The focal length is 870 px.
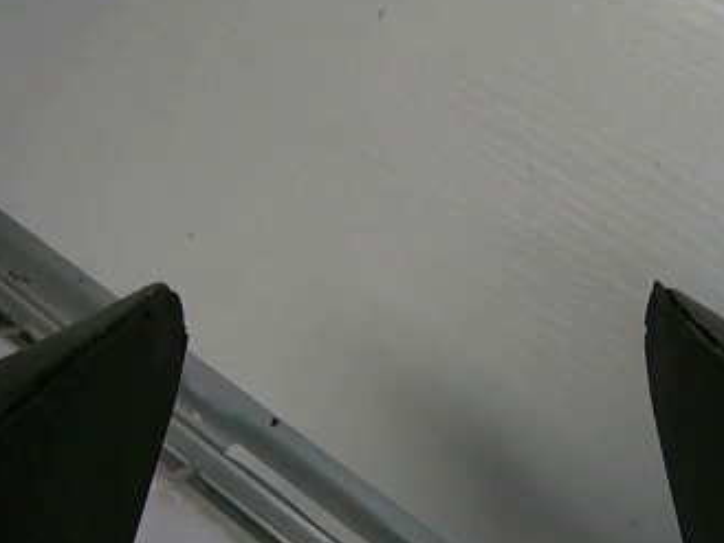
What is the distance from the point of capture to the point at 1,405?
0.096 meters

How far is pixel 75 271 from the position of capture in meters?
0.336

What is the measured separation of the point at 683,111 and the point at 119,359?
6.55 inches

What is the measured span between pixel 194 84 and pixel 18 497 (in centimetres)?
22.0

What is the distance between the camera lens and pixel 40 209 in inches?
13.28

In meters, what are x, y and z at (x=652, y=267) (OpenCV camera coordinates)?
(0.081, -0.001, 0.234)

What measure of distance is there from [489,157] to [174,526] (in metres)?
0.173

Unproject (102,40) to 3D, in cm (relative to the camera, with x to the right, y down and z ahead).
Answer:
(-9.3, -8.4, 31.6)

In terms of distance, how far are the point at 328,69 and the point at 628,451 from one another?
5.83 inches

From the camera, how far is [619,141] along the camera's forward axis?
234mm

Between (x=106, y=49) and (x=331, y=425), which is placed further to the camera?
(x=106, y=49)

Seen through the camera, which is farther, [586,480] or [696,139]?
[586,480]

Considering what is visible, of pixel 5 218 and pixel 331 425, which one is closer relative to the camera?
pixel 331 425

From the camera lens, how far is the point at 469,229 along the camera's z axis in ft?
0.847

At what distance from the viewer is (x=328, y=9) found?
272mm

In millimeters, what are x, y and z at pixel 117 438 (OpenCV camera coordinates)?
(-34, 23, 125)

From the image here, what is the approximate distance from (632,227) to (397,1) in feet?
0.326

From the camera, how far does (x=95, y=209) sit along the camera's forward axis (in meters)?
0.326

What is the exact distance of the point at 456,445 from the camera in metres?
0.269

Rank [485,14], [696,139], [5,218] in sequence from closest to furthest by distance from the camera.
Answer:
[696,139] → [485,14] → [5,218]

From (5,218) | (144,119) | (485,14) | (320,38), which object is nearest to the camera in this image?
(485,14)

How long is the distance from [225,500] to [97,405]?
21.7cm

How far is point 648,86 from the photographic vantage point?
22.9 centimetres
